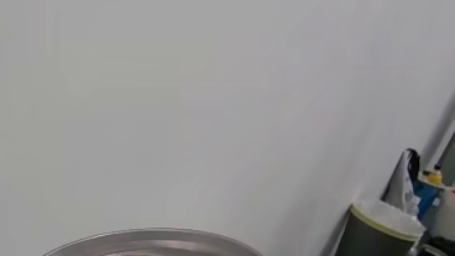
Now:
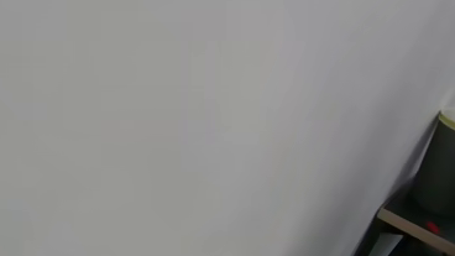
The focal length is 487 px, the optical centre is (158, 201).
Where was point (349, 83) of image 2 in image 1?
[267, 188]
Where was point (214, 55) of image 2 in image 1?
[155, 176]
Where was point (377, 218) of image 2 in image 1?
out of view
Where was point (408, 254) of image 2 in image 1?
out of view
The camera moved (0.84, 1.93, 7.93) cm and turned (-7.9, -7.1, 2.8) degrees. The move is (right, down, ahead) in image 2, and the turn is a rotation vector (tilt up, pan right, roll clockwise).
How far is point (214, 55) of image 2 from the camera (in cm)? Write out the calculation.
In image 1: (155, 176)
Lens distortion: small
Without the rotation = (155, 176) rotated by (7.9, 7.1, -2.8) degrees = (213, 106)
Disparity in y = 106 - 55 = 51 px
Pixels from centre = 106 - 201 = -95 px
Depth = (focal length · move down - pixels from centre · move ahead) / disparity = (487 · 1.93 - (-95) · 7.93) / 51 = (939.91 - (-753.35)) / 51 = 1693.26 / 51 = 33.2 cm
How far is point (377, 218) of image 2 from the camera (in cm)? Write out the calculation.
In image 1: out of view, so can't triangulate
Depth ≈ 123.9 cm
